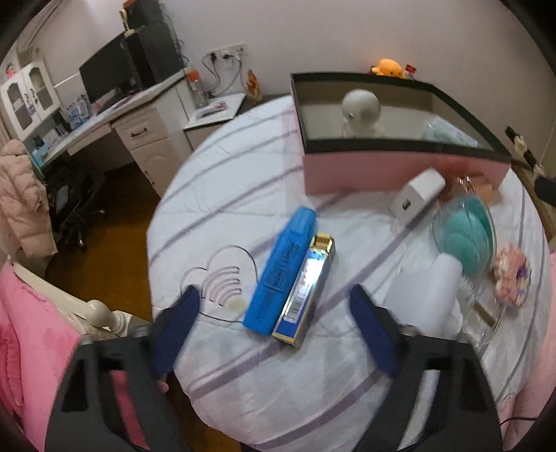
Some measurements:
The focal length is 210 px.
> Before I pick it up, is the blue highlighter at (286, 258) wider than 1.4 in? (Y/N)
N
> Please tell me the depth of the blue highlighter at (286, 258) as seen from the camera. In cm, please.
13 cm
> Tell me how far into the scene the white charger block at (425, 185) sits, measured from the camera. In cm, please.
14 cm
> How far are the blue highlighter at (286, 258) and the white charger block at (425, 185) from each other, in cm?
13 cm
